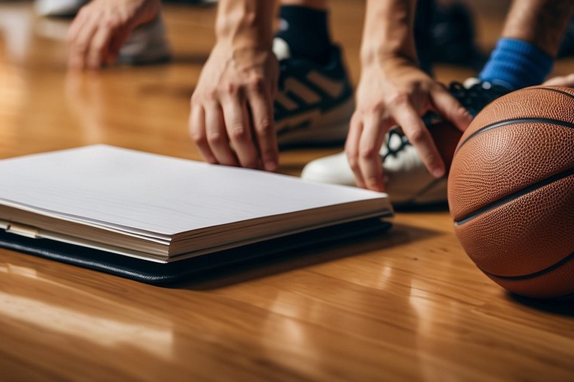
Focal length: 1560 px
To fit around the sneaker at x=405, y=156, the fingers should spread 0.1 meters.
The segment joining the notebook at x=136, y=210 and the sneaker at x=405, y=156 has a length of 0.4 meters.
